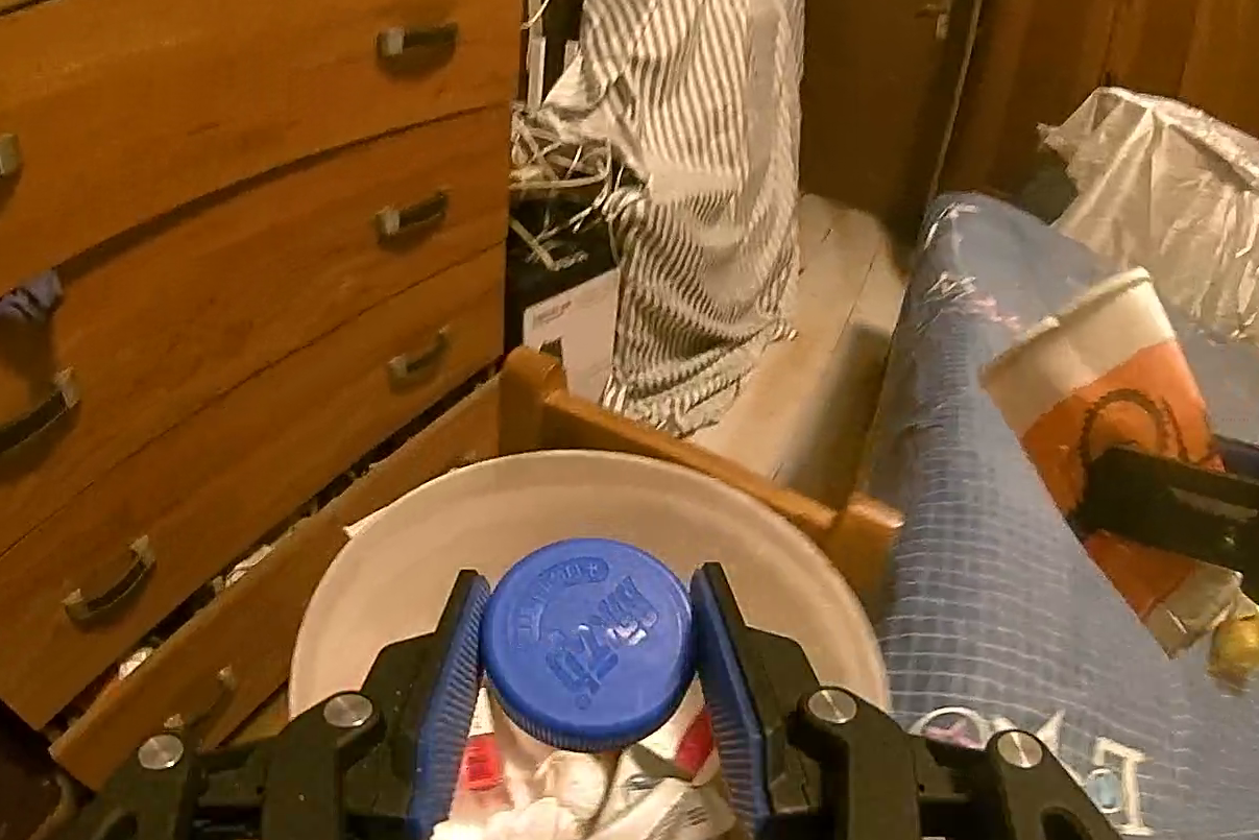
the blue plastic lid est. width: 3.5 centimeters
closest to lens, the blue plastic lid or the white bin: The blue plastic lid
